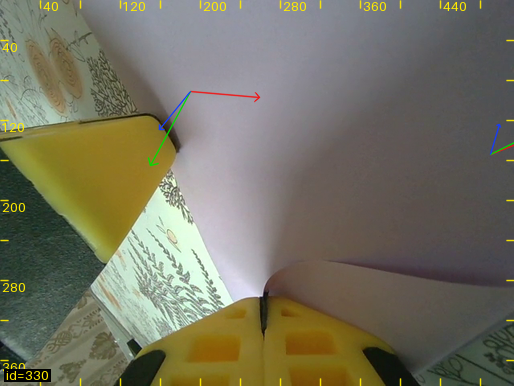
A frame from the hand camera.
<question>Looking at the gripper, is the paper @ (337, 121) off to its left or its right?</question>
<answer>right</answer>
